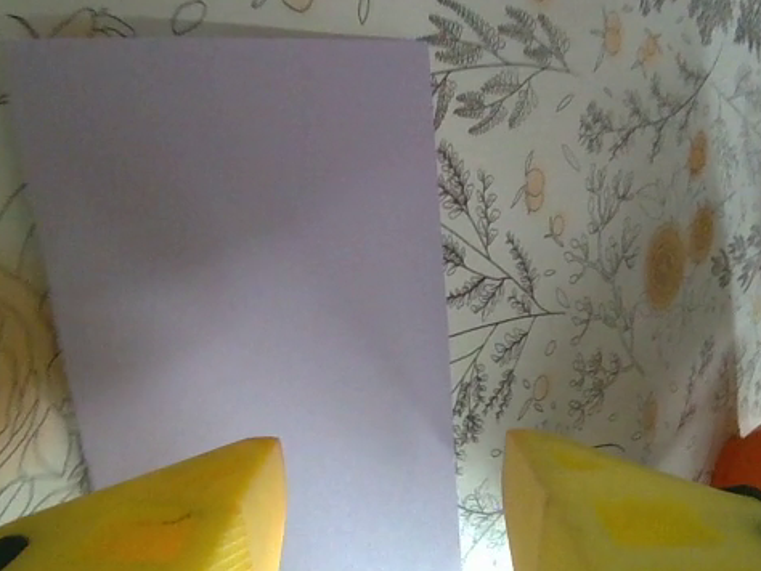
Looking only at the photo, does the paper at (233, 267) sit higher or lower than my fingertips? higher
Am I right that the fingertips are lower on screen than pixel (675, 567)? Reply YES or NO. NO
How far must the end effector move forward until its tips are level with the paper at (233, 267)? 42 mm
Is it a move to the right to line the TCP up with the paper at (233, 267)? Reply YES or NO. NO
